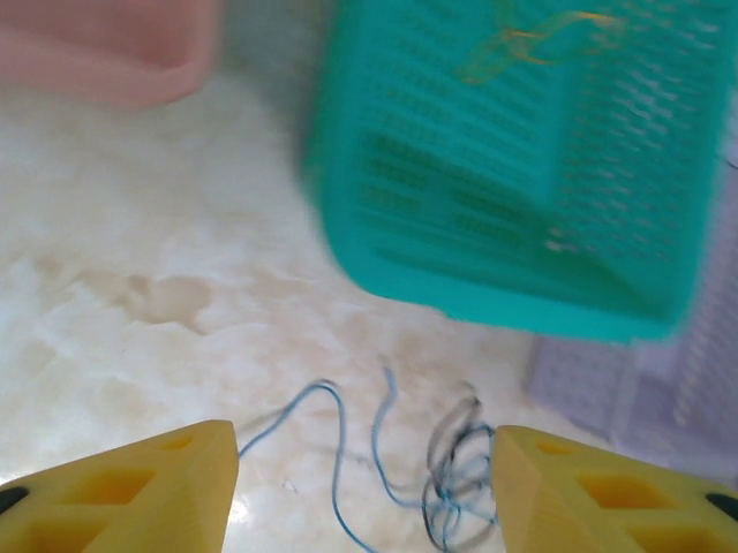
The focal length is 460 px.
**Question:** In the wrist cam view, is the pink basket at pixel [129, 52] up or down from where the gripper points, and by how much? Spell it out.
**Answer:** Up: seventy-five millimetres.

**Question:** distance gripper fingertips→the teal basket at pixel [532, 196]? Spell it out.
**Answer:** Two hundred ninety-three millimetres.

**Question:** In which direction and by how much should the end effector translate sideways to align with the pink basket at pixel [129, 52]? Spell it out.
**Answer:** Left: one hundred three millimetres.

**Question:** how far forward must the claw go to be level with the pink basket at pixel [129, 52]
Spell it out.
**Answer:** One hundred fifty millimetres.

